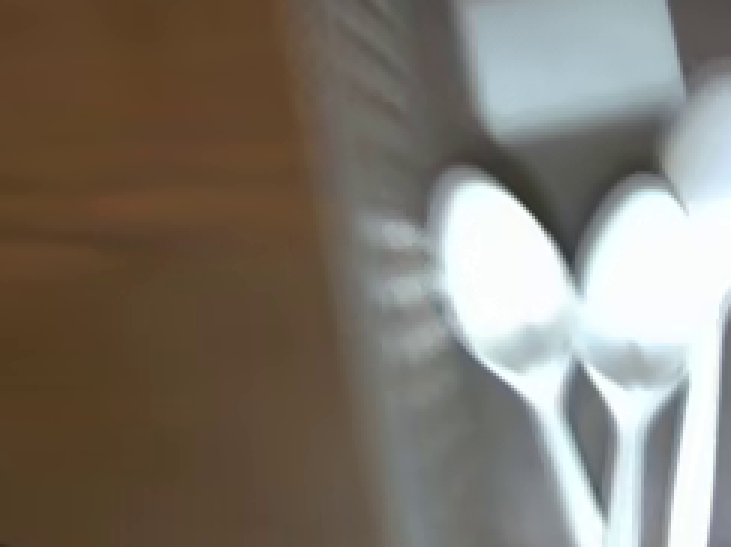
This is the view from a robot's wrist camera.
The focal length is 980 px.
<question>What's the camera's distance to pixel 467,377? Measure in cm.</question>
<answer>~29.9 centimeters</answer>
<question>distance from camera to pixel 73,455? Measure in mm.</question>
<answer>~323 millimeters</answer>
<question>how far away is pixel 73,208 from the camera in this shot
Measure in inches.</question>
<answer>~12.6 inches</answer>
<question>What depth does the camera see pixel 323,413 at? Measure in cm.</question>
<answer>~30.7 centimeters</answer>
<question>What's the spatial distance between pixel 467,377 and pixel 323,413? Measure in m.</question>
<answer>~0.046 meters</answer>
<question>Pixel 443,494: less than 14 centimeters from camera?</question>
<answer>No</answer>
